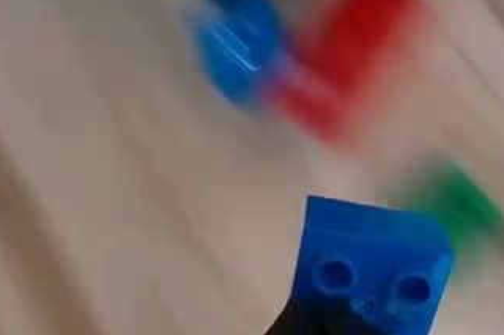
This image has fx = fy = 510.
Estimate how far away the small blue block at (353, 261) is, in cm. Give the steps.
Actual size ~ 3.1 cm
Opposite edges: (301, 244), (443, 292)
Size in pixels = sqrt((443 - 301)**2 + (292 - 244)**2) = 150 px
Distance = focal length * actual size / size in pixels = 510 * 3.1 / 150 = 10.5 cm
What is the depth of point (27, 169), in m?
0.269
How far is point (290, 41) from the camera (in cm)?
20.9
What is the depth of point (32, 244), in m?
0.269
